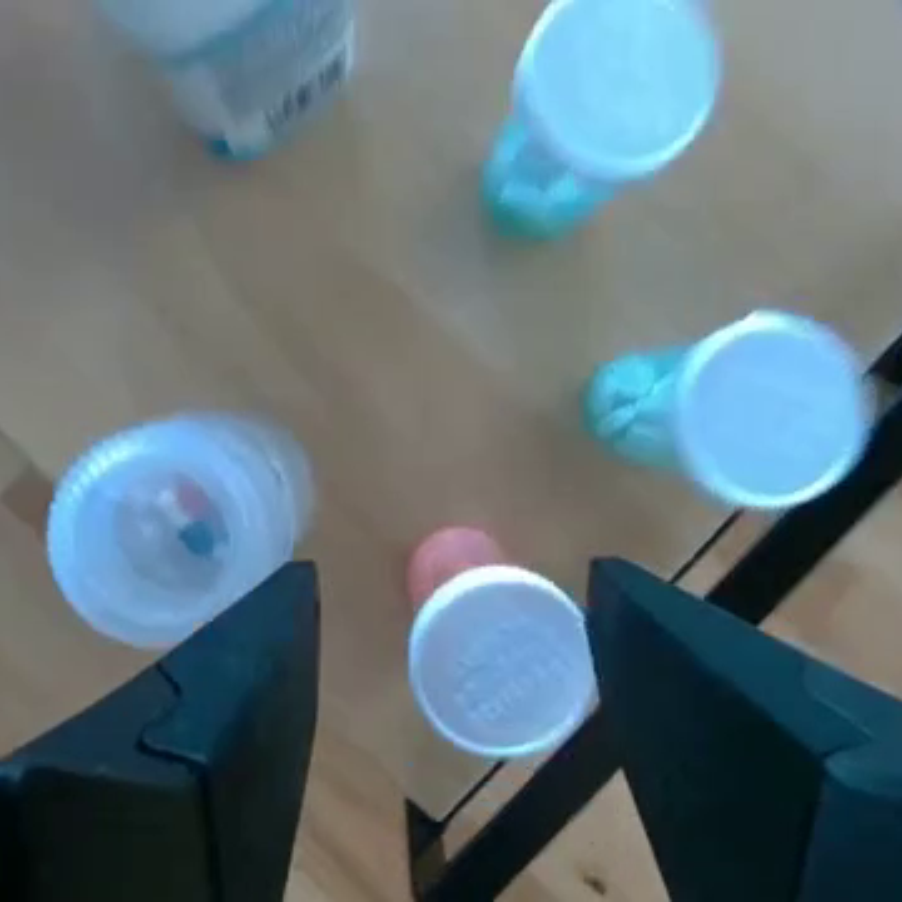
forward reach from the gripper tips to the white cap near (770, 397):
0.01 m
the white cap near (770, 397) lateral offset from jaws:
0.04 m to the right
